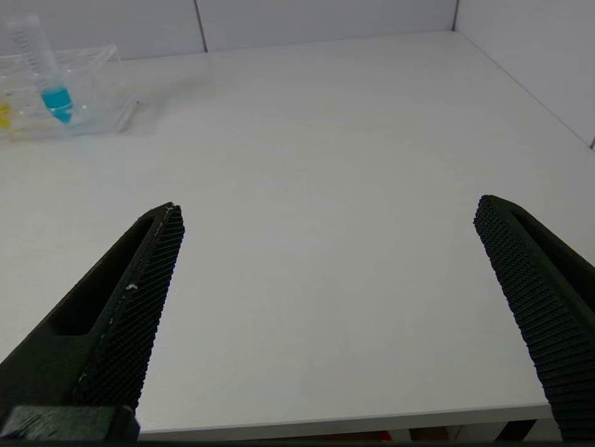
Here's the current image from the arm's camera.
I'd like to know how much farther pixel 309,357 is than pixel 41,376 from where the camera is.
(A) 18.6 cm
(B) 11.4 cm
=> A
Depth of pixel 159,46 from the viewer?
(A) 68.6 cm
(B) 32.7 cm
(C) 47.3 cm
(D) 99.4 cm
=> A
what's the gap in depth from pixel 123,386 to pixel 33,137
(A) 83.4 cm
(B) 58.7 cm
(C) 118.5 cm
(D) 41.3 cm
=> D
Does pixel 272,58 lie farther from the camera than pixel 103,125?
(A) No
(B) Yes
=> B
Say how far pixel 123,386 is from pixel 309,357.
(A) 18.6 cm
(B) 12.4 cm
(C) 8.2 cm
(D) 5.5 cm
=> A
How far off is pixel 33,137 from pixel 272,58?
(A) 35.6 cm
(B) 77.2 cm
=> A
